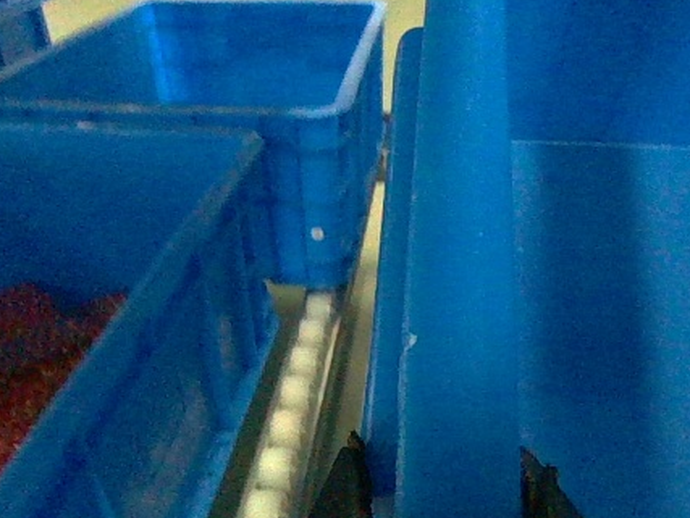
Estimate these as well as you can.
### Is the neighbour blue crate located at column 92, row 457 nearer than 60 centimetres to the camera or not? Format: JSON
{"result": true}

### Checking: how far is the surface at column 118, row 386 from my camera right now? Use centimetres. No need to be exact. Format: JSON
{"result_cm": 27}

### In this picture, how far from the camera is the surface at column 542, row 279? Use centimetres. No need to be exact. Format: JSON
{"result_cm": 28}

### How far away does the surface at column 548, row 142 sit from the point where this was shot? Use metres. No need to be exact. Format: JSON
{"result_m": 0.30}

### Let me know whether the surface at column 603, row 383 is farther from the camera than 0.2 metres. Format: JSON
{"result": true}

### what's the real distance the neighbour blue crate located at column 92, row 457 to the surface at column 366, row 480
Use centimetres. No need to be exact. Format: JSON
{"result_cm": 21}

